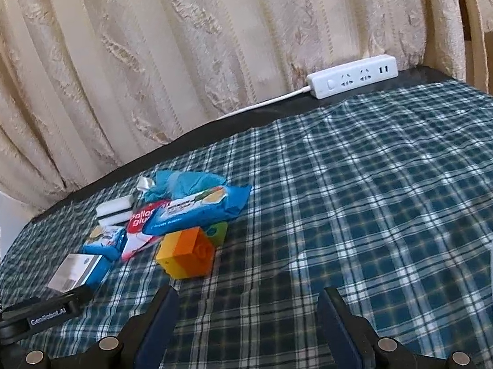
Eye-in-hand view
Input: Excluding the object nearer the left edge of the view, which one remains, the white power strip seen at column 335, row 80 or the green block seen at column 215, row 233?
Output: the white power strip
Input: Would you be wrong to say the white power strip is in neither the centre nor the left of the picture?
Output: no
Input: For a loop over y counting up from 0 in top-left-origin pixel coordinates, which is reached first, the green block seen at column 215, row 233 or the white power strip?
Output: the white power strip
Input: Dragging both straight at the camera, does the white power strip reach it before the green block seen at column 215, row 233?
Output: no
